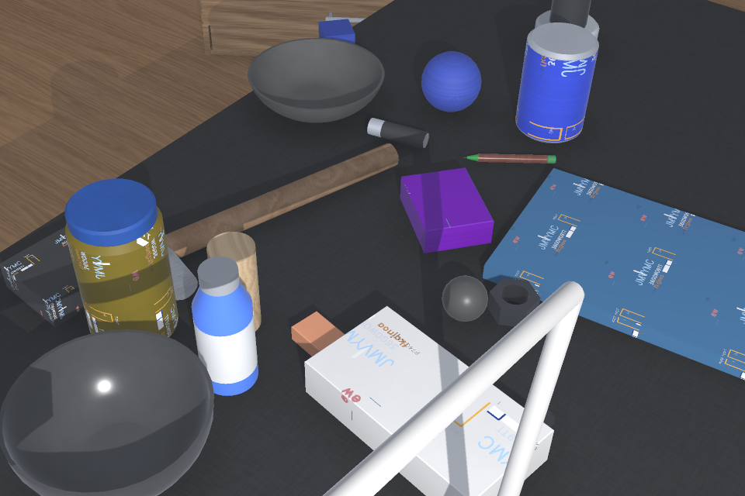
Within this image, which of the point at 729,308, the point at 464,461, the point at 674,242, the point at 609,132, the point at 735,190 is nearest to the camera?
the point at 464,461

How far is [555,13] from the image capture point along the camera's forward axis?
115.7cm

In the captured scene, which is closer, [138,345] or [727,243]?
[138,345]

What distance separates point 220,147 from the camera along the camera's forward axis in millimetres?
1027

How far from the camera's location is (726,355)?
798mm

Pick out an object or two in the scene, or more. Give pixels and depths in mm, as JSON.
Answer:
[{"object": "box", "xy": [445, 210], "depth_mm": 912}, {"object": "ball", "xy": [465, 298], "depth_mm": 816}]

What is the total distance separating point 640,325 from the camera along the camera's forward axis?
0.823 m

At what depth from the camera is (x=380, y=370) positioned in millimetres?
749

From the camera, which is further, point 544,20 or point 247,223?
point 544,20

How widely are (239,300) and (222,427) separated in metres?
0.106

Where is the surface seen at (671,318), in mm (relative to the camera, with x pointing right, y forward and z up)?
(258, 829, -60)

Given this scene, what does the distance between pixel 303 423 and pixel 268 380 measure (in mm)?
54

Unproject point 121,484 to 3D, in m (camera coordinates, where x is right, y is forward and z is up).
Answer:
(-0.184, 0.706, -0.174)

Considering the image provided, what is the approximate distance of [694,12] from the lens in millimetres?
1276

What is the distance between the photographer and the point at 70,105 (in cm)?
234.4

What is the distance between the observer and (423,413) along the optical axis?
37.4 centimetres

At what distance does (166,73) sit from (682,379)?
1.920m

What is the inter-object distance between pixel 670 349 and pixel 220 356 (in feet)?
1.247
